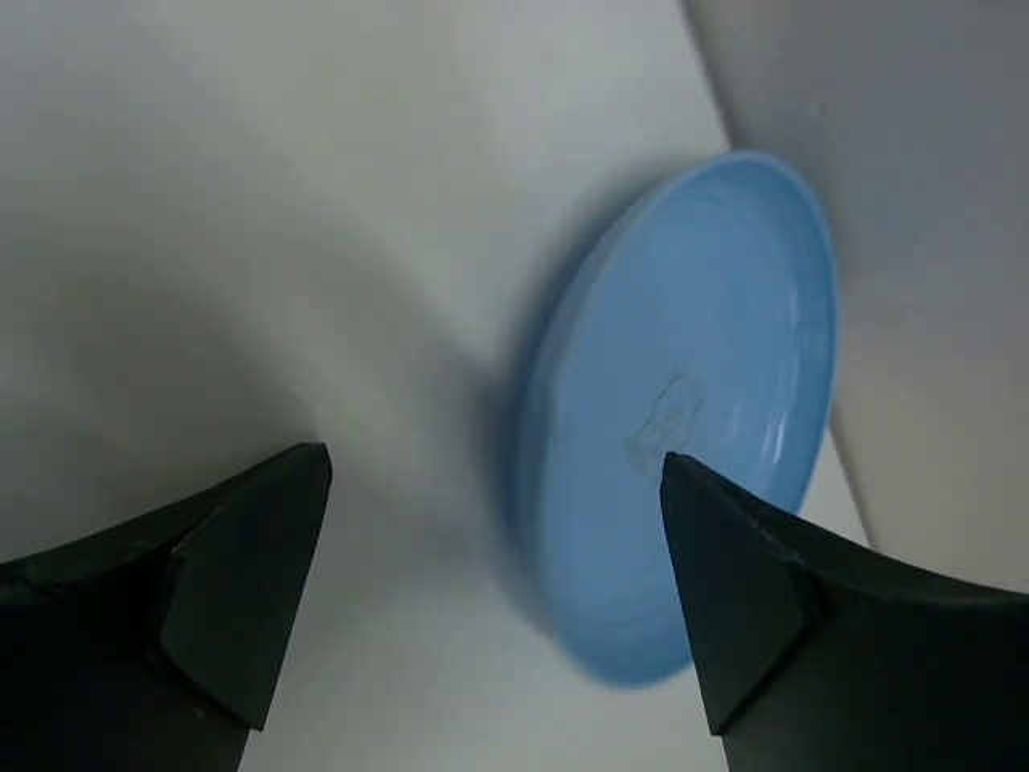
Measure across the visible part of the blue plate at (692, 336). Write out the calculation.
Actual size ≈ 18.1 cm
Opposite edges: (599, 676), (748, 152)
Size in the image = √((748 − 599)² + (676 − 152)²) = 545 px
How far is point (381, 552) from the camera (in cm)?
16.6
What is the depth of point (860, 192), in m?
0.232
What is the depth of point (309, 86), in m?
0.125
